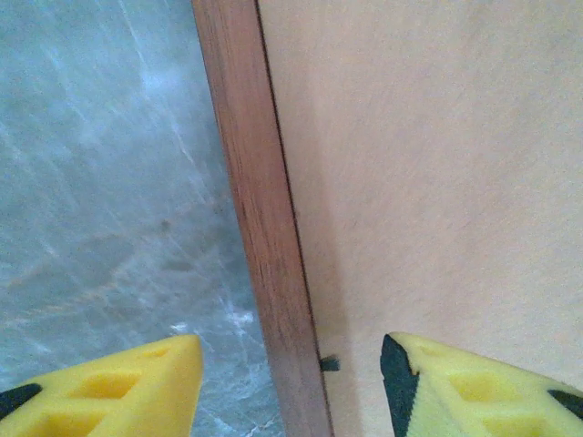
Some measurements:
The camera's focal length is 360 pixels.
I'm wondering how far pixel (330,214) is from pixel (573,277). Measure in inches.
Just about 3.6 inches.
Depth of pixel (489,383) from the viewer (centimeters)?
6.9 centimeters.
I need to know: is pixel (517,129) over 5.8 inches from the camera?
no
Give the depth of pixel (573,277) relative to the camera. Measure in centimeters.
Looks like 12.7 centimeters.
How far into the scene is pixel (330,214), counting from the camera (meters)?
The camera is 0.113 meters from pixel (330,214).
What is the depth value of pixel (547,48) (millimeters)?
Roughly 109 millimeters.
